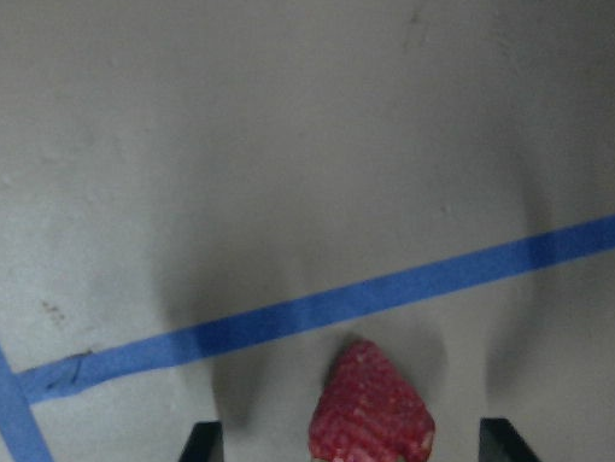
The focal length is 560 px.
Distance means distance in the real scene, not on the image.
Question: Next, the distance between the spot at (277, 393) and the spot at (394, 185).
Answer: 0.066 metres.

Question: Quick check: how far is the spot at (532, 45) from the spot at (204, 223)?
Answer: 0.092 metres.

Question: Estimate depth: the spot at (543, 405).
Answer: 0.169 metres.

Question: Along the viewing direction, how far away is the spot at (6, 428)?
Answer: 0.149 metres.

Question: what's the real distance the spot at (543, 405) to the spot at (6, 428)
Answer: 0.154 metres.

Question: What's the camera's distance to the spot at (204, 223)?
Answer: 0.140 metres.

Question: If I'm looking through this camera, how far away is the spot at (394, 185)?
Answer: 0.144 metres.

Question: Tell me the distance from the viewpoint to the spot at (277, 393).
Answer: 0.157 metres.

